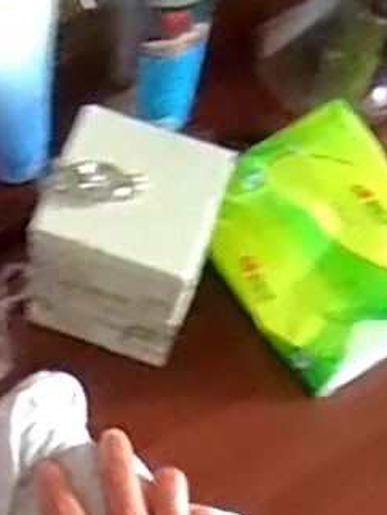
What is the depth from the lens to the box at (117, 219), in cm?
53.1
